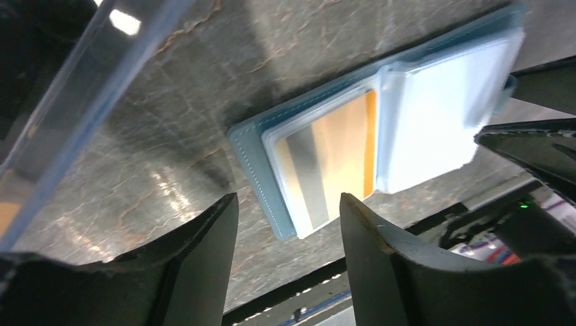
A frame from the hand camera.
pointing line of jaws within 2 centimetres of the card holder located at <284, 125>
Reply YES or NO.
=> NO
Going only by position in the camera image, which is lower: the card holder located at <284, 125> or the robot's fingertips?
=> the robot's fingertips
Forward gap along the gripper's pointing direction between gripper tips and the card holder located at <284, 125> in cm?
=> 1.2 centimetres
